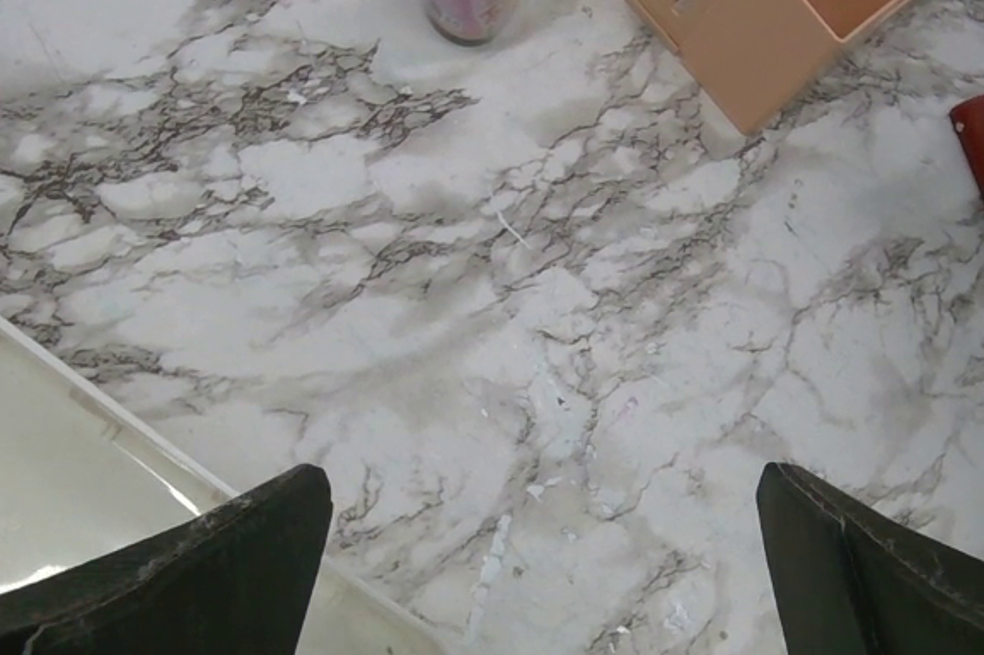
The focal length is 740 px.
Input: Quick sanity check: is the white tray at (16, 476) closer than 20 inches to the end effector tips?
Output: yes
